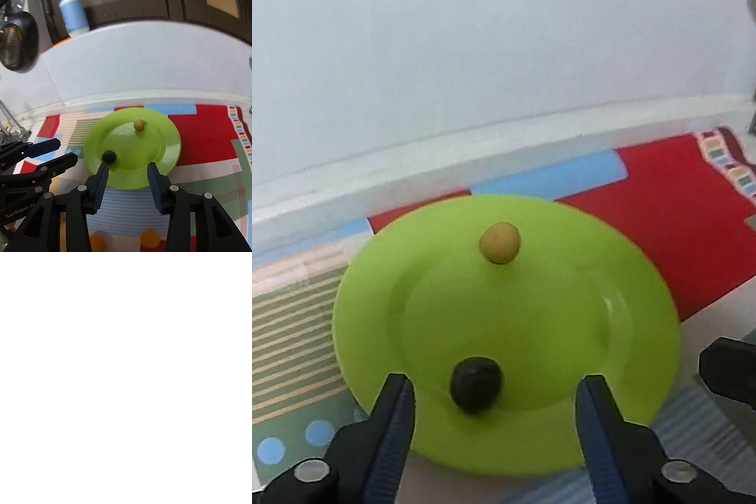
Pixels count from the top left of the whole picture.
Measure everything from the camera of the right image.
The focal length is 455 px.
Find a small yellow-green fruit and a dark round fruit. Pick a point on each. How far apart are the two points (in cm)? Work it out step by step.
Small yellow-green fruit: pixel (498, 243), depth ≈ 31.4 cm
Dark round fruit: pixel (477, 383), depth ≈ 23.2 cm
Offset across the image ≈ 7.9 cm
Depth offset = 31.4 - 23.2 = 8.2 cm
Distance = √(offset across the image² + depth offset²) = √(7.9² + 8.2²) = 11.4 cm
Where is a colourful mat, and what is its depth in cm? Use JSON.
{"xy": [693, 219], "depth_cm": 38.7}
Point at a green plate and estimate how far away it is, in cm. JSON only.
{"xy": [597, 354], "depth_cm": 27.6}
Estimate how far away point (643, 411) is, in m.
0.236
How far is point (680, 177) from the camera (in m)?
0.428
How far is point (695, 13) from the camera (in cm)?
37.2
